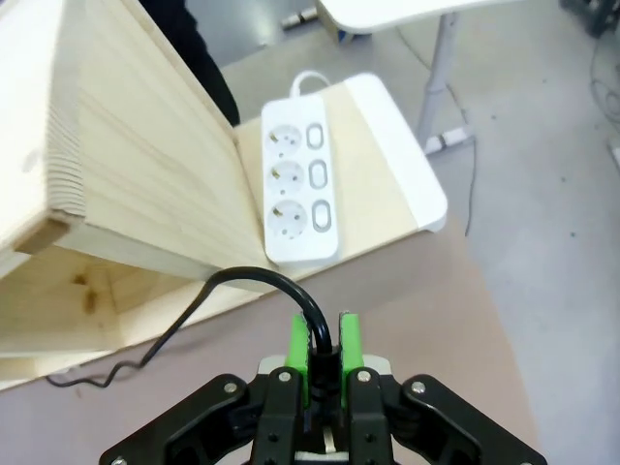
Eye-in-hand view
### Give a pixel on the white power strip, and its distance along the optical axis in cm.
[300, 185], 33.8 cm

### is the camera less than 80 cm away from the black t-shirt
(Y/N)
The camera can't see the black t-shirt from here.

### camera to the spot at [209, 16] longer than camera to the spot at [103, 284]? (Y/N)
Y

### What is the depth value of the spot at [273, 179]? In cm, please.
34.5 cm

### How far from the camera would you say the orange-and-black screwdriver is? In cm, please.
I can't tell, because I don't see any orange-and-black screwdriver.

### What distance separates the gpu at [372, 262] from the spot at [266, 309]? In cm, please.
No gpu in view, so I can't say.

